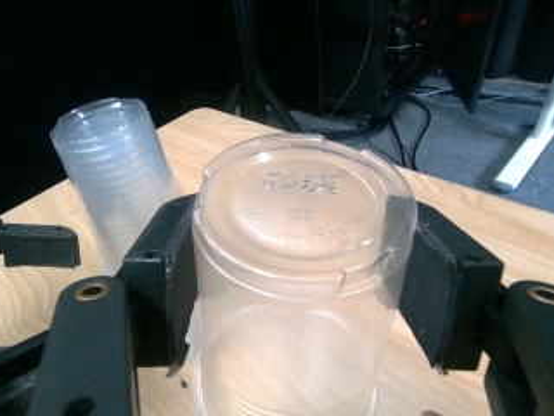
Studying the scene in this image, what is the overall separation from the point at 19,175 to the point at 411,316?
1302mm

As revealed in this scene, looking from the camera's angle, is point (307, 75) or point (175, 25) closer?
point (175, 25)

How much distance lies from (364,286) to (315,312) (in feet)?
0.036

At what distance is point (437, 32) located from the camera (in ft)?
5.847

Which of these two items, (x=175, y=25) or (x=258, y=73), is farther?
(x=258, y=73)

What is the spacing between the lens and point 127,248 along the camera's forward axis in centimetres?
20.8

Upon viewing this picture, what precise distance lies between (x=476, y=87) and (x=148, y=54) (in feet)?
3.942

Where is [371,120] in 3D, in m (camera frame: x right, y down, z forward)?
(0.419, -0.392, 1.712)

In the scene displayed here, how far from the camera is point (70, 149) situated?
0.177 m

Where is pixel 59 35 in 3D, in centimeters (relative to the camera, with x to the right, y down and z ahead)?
(-62.2, -49.4, 103.4)

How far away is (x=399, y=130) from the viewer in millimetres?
1679

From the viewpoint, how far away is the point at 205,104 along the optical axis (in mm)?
1568

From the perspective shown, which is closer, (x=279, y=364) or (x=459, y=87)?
(x=279, y=364)

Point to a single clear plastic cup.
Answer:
(295, 260)

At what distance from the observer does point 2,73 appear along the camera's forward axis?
96.3 centimetres

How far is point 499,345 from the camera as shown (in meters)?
0.071

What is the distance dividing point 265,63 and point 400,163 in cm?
67.6

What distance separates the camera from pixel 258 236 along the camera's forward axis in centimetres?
7.9
